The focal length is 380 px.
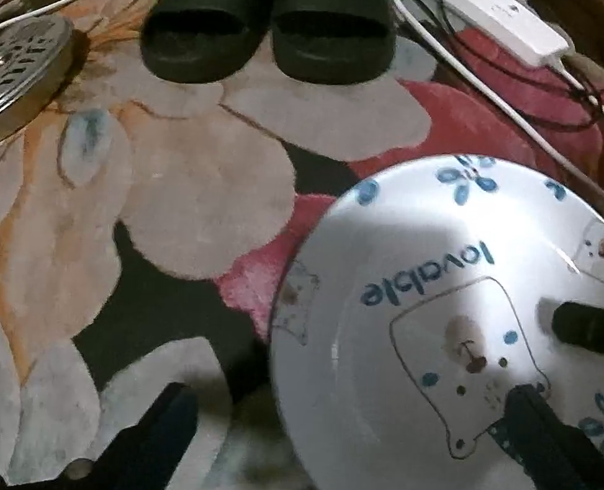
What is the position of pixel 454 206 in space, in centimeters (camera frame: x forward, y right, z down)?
(16.9, 7.1, -1.9)

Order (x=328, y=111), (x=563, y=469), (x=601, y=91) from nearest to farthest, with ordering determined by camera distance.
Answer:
(x=563, y=469) < (x=328, y=111) < (x=601, y=91)

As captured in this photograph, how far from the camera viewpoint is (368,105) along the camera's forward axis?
25.6cm

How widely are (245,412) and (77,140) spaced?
215 mm

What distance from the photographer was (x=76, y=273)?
196 mm

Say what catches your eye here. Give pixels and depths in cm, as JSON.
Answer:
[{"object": "floral rug", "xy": [107, 214], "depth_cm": 21.2}, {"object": "power strip", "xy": [486, 6], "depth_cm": 30.0}]

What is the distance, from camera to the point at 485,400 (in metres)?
0.15

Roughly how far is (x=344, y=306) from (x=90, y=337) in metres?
0.14

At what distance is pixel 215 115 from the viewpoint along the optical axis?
245 mm

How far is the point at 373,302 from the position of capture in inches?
6.37

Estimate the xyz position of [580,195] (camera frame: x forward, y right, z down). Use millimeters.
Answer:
(242, 216, -45)

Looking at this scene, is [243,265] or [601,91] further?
[601,91]

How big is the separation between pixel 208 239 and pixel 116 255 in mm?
56

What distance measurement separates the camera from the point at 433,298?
0.17m

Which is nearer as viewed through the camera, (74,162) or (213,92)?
(74,162)

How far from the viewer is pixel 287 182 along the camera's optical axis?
8.90 inches

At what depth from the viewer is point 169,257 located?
0.20 m

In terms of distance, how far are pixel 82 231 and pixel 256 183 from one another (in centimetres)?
11.2
